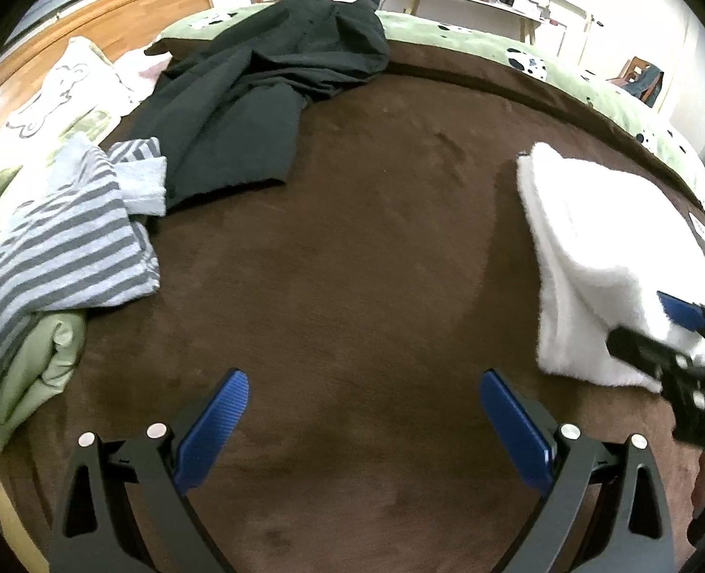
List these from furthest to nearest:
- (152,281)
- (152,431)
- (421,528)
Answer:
(152,281)
(421,528)
(152,431)

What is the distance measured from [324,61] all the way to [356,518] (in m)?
0.564

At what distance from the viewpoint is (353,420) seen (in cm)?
16.5

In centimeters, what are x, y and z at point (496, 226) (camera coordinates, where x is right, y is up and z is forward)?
(14.1, 5.9, 25.5)

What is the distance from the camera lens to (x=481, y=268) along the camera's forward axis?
22.9 centimetres

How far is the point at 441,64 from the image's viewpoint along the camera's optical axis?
436 mm

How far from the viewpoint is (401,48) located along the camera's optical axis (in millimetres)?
432

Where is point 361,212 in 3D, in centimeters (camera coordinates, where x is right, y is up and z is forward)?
(0.8, 6.8, 26.2)

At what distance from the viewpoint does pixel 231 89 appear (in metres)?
0.294

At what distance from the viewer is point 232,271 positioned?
0.226m

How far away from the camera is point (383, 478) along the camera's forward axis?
144 millimetres

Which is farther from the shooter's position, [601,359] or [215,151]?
[215,151]

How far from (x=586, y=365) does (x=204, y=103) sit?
1.545 feet

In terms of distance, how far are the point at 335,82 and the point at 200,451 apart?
502mm

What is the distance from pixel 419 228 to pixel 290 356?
156mm

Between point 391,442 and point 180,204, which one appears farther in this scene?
point 180,204

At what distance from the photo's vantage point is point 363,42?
40.3cm

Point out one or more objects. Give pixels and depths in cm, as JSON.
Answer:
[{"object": "brown blanket", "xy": [359, 262], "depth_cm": 23.1}, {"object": "black garment", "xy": [246, 107], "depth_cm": 28.7}]
